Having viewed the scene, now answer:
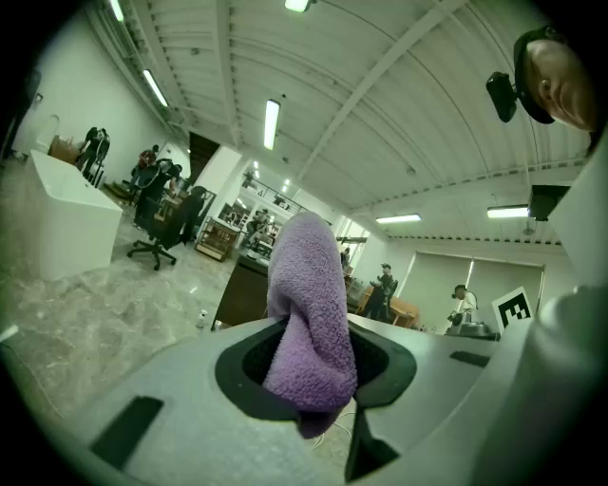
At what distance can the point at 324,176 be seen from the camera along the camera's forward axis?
333.0 cm

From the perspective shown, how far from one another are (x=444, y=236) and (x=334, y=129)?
3609 millimetres

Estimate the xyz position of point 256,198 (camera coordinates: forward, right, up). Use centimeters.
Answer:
(536.5, -212.3, 178.3)

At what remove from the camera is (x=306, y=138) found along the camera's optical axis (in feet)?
7.614

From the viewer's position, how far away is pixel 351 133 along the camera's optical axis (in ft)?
5.897

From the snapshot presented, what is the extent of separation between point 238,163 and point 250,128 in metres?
0.987

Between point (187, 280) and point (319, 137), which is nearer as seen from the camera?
point (187, 280)

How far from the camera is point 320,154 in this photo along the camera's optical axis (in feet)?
8.532

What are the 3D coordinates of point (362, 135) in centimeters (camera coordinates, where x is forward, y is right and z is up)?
(174.3, 77.1, 159.3)

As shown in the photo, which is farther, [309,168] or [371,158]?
[309,168]

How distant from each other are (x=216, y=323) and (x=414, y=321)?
4.193 m

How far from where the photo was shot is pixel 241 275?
1.097m

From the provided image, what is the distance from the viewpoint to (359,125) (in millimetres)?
1602

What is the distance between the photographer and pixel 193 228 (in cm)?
173.7

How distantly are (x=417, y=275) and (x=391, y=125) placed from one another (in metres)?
3.945

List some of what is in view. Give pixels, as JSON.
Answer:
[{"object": "cloth", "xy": [310, 318]}]

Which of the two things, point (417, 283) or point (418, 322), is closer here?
point (418, 322)

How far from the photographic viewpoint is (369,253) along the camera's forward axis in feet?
18.034
